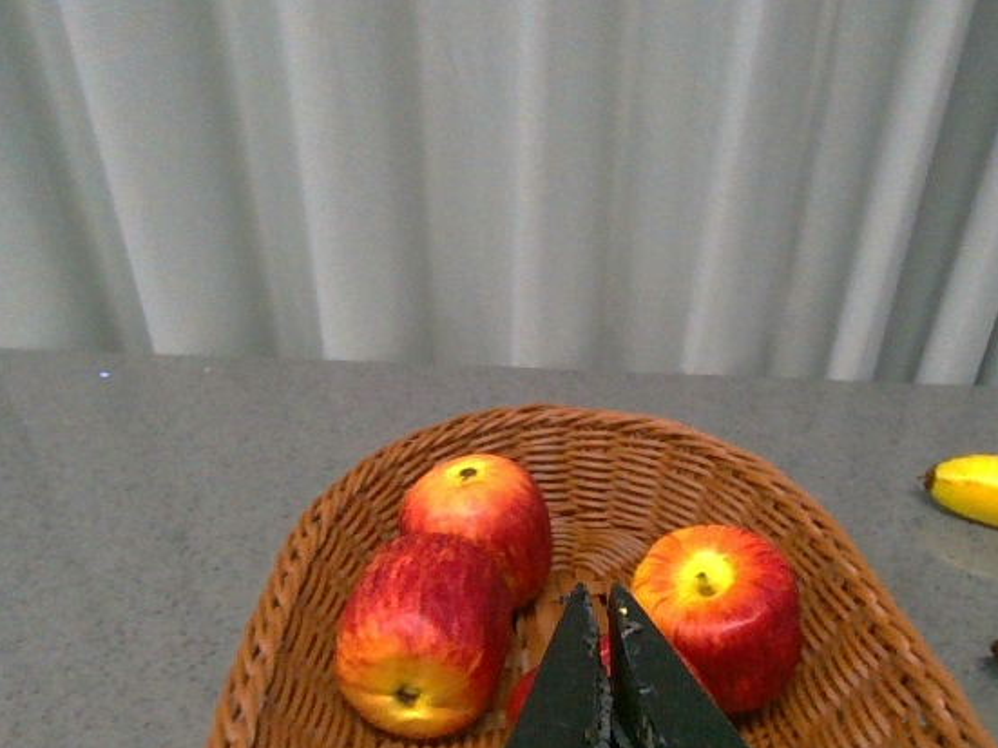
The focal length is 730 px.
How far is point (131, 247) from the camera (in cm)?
56.3
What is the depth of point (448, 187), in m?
0.56
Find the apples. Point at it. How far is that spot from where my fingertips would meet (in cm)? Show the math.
Where the fingertips would meet: at (583, 596), depth ≈ 10.2 cm
Apples: at (718, 605), depth ≈ 25.7 cm
Forward = object depth - fingertip depth = 25.7 - 10.2 = 15.5 cm
Right of the fingertips ≈ 6.2 cm
Down from the fingertips ≈ 3.6 cm
Total distance = sqrt(forward^2 + right^2 + down^2) = sqrt(15.5^2 + 6.2^2 + 3.6^2) = 17.1 cm
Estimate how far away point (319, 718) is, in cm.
25.9
